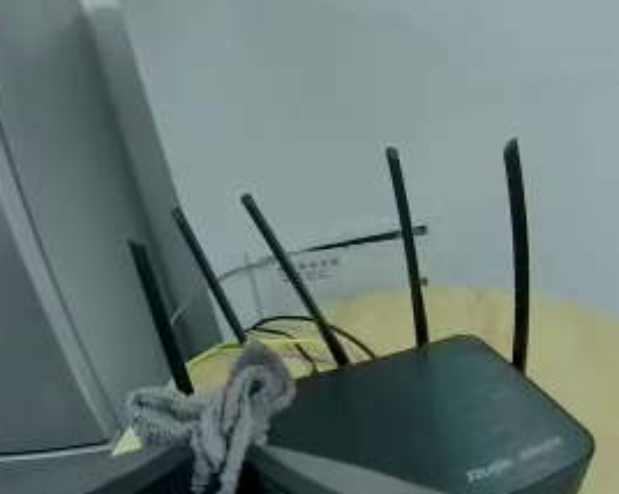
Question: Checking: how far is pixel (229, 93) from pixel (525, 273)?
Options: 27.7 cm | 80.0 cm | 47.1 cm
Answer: 47.1 cm

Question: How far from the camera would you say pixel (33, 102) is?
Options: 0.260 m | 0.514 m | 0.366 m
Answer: 0.366 m

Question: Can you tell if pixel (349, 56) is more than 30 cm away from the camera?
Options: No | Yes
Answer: Yes

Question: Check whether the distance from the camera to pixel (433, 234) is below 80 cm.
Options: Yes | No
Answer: Yes

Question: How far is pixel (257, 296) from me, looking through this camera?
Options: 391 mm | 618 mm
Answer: 618 mm

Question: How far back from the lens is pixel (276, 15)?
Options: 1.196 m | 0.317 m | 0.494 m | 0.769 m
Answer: 0.494 m

